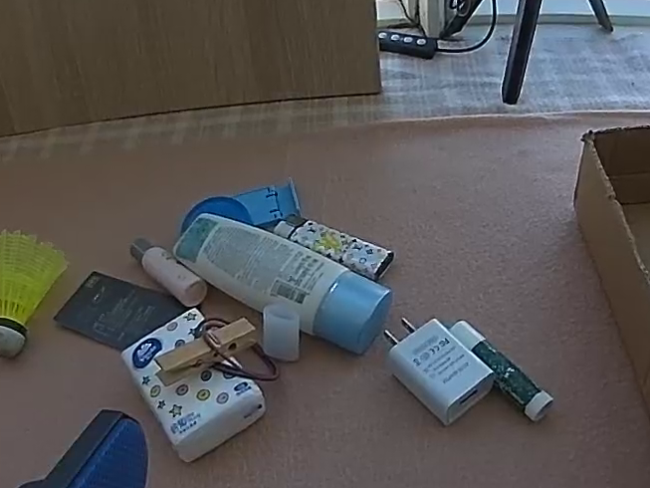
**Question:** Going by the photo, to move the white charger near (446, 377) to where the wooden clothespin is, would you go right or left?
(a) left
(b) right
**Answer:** a

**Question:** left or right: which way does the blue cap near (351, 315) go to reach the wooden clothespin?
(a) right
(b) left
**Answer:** b

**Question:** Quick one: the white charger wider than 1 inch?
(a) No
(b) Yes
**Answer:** b

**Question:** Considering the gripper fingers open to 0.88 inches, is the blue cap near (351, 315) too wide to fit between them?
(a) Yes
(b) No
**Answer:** a

